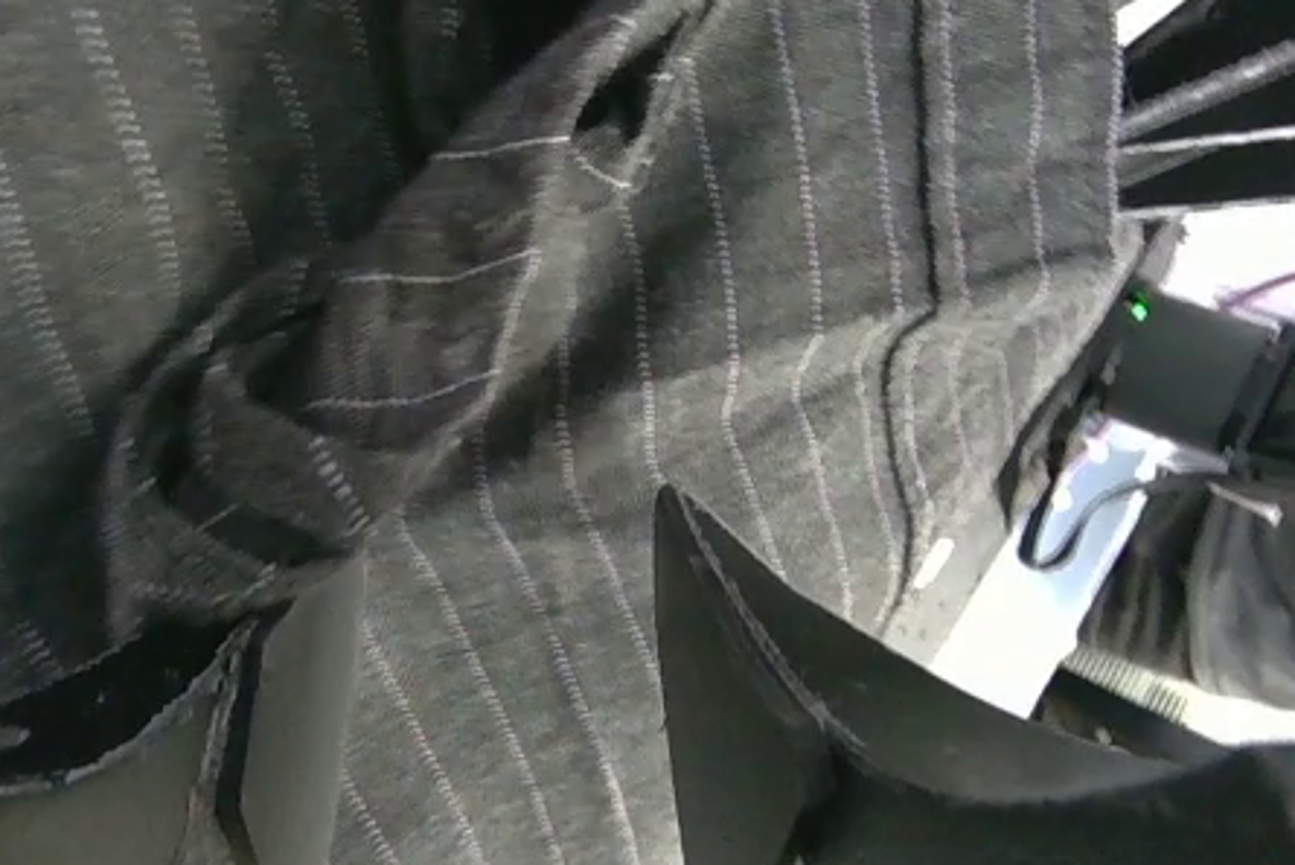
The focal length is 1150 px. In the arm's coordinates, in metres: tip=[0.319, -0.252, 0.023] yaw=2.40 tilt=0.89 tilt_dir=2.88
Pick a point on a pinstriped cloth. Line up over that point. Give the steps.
Pinstriped cloth: at (193, 141)
Going straight down, the gripper lands at: (453, 495)
Error right in the image ≈ -0.030 m
Error up in the image ≈ 0.055 m
Image right, in the arm's axes = (cos(yaw), sin(yaw)) = (cos(2.40), sin(2.40)) = (-0.737, 0.675)
Image up, in the arm's axes = (-sin(yaw), cos(yaw)) = (-0.675, -0.737)
Move = error right × image right + error up × image up = -0.030 × (-0.737, 0.675) + 0.055 × (-0.675, -0.737) = (-0.015, -0.061) m
Goal = tip + move = (0.319, -0.252) + (-0.015, -0.061) = (0.304, -0.313) m
Length of the move = √((-0.015)² + (-0.061)²) = 0.063 m
Lined up before moving (within 0.02 m)? 0.063 ≥ 0.02, so no
